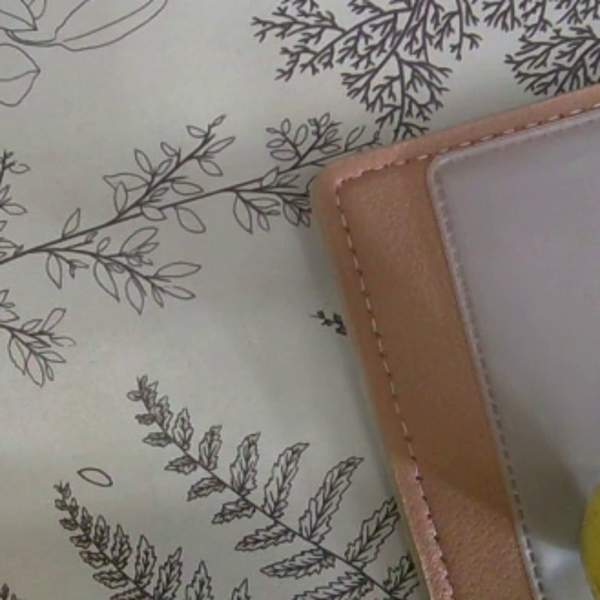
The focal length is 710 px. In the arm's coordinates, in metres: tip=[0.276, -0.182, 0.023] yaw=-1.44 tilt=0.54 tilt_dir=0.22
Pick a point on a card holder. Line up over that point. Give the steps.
Card holder: pixel (400, 376)
Going straight down, the gripper lands at: (231, 507)
Offset right in the picture ≈ 0.025 m
Offset up in the picture ≈ 0.019 m
Picture right, in the arm's axes = (cos(yaw), sin(yaw)) = (cos(-1.44), sin(-1.44)) = (0.130, -0.991)
Picture up, in the arm's axes = (-sin(yaw), cos(yaw)) = (0.991, 0.130)
Move = offset right × picture right + offset up × picture up = 0.025 × (0.130, -0.991) + 0.019 × (0.991, 0.130) = (0.022, -0.022) m
New position = tip + move = (0.276, -0.182) + (0.022, -0.022) = (0.298, -0.204) m
Distance to move = √(0.022² + (-0.022)²) = 0.031 m
Lined up to begin with (within 0.02 m)? 0.031 ≥ 0.02, so no
